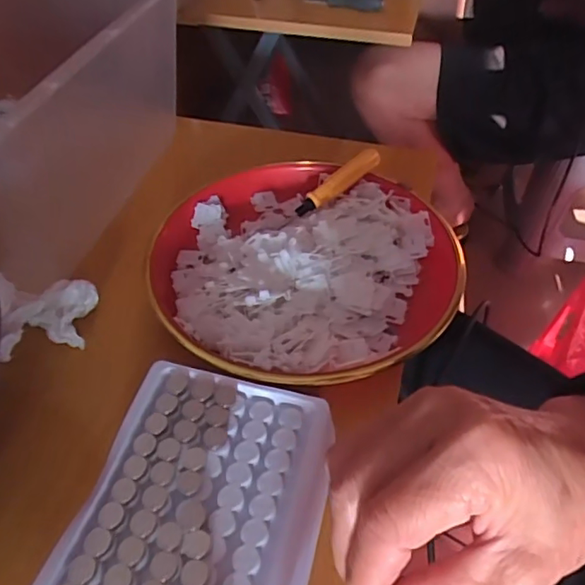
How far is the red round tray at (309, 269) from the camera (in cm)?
39.1
